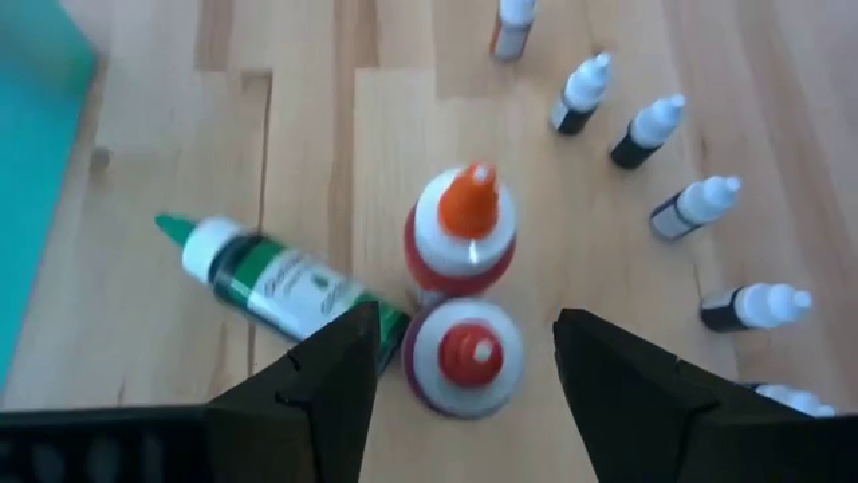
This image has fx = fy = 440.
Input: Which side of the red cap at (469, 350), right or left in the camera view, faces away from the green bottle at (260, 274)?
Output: Right.
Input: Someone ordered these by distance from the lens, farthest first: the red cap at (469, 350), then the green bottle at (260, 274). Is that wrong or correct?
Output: Wrong.
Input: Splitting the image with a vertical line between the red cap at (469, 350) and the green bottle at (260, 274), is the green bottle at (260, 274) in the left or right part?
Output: Left.
